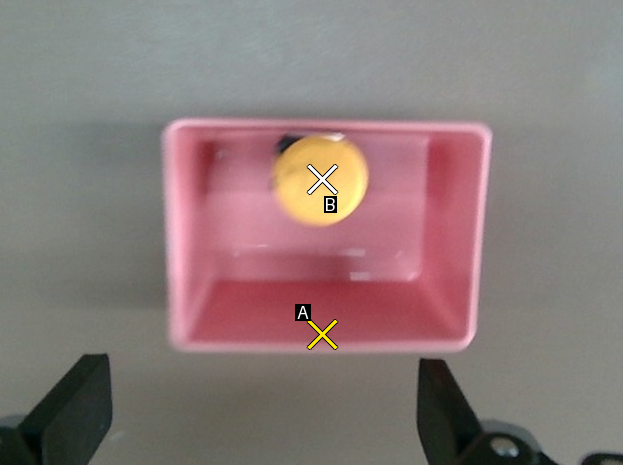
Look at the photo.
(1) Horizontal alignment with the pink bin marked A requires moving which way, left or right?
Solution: It's right for the pink bin marked A.
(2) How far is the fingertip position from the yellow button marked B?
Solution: About 3.4 inches straight-line.
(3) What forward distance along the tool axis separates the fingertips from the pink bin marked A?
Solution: It's 3.6 inches.
